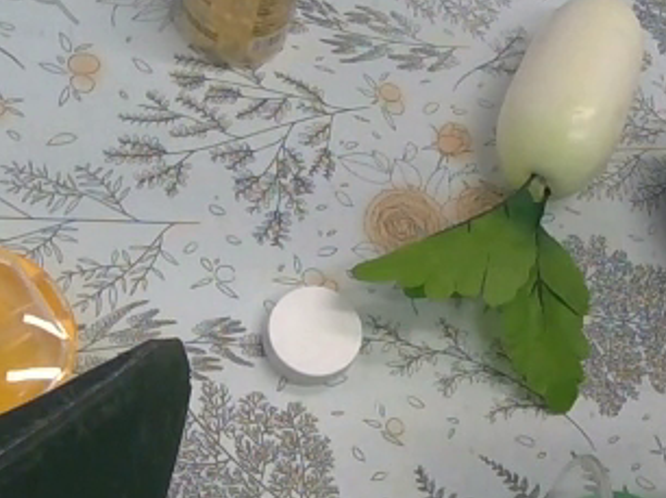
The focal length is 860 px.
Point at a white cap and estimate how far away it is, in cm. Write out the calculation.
Position in the image: (314, 340)
Edges: (279, 301), (346, 369)
Apparent size = sqrt((346 - 279)^2 + (369 - 301)^2) = 95 px
Real size ≈ 3.9 cm
Depth = focal length * real size / apparent size = 860 * 3.9 / 95 = 35.3 cm
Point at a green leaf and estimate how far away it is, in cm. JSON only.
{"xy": [484, 259], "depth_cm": 35.6}
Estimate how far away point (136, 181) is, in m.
0.356
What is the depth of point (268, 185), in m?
0.375
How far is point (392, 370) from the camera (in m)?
0.361
